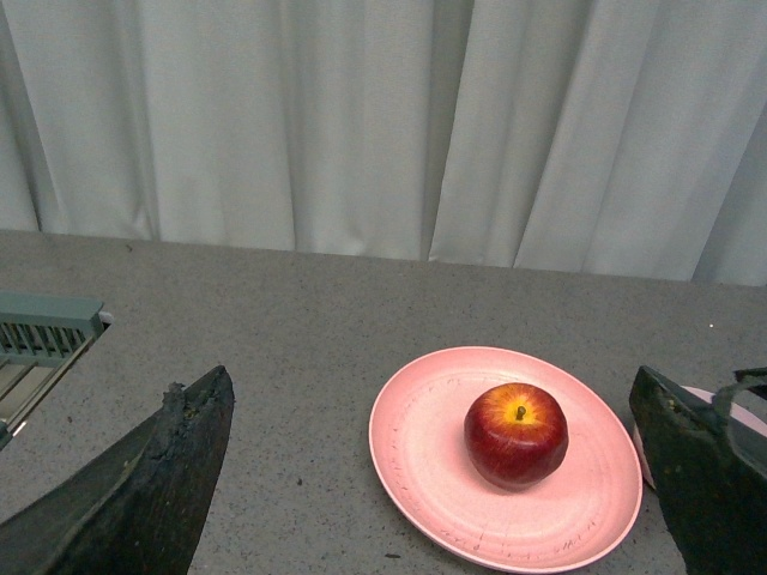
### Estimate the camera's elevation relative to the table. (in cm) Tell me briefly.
The camera is at 35.4 centimetres.

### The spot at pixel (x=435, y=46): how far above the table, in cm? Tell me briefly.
It's 28.9 centimetres up.

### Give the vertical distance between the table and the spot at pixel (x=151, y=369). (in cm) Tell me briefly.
Its height is 0.0 centimetres.

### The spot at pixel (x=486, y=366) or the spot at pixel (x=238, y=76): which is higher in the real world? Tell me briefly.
It's the spot at pixel (x=238, y=76).

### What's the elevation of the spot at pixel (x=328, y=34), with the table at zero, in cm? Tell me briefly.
It's 29.6 centimetres up.

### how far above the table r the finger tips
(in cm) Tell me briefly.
I'd estimate 28.3 centimetres.

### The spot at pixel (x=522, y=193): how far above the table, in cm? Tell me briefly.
It's 11.6 centimetres up.

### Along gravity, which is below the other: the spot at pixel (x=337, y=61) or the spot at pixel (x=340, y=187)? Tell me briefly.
It's the spot at pixel (x=340, y=187).

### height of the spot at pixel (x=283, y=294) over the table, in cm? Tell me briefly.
Its height is 0.0 centimetres.

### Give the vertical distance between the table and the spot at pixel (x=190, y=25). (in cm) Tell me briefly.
Its height is 29.7 centimetres.

